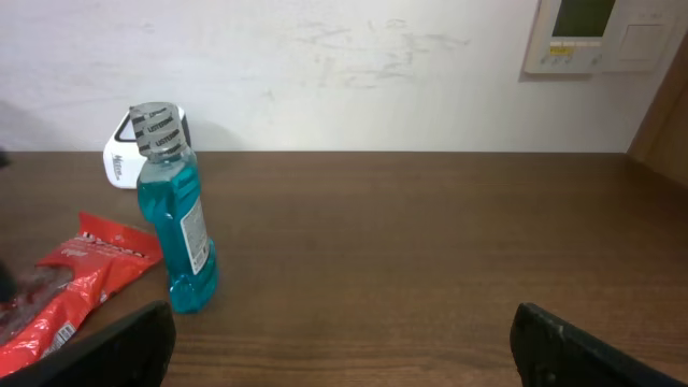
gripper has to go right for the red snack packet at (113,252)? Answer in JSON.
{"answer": false}
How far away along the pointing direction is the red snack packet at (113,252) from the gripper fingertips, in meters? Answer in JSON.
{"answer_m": 0.199}
